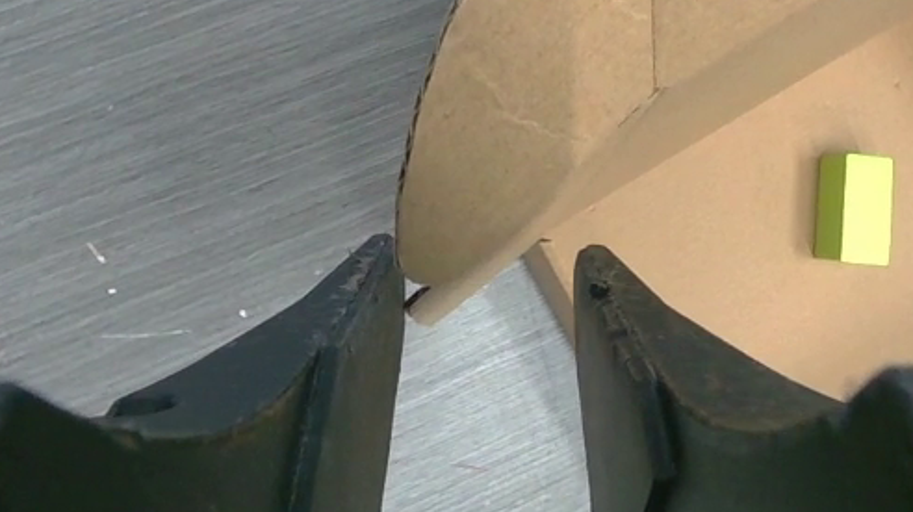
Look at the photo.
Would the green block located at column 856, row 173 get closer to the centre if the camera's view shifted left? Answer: no
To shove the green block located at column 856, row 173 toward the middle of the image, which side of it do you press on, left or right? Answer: right
